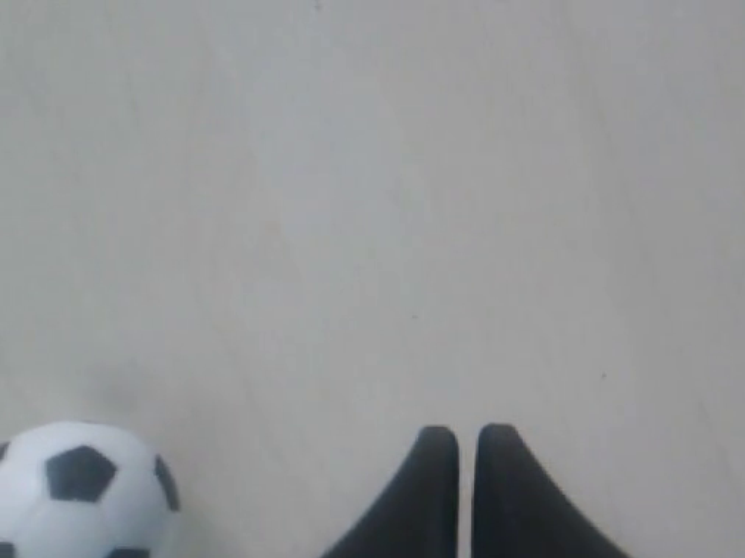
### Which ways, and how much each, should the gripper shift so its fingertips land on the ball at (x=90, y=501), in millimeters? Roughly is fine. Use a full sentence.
Your fingertips get to the ball at (x=90, y=501) if you move the hand 61 mm to the left, 5 mm up and 4 mm back.

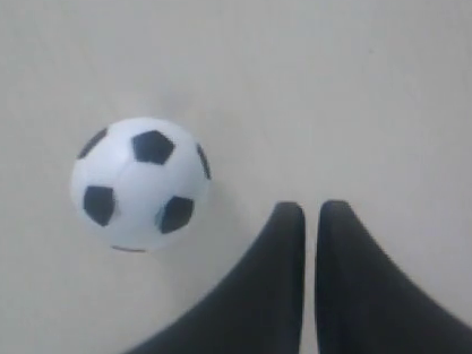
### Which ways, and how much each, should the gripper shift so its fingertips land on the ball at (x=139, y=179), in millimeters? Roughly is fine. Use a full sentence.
Your fingertips get to the ball at (x=139, y=179) if you move the hand 43 mm to the left, 12 mm up and 19 mm forward.

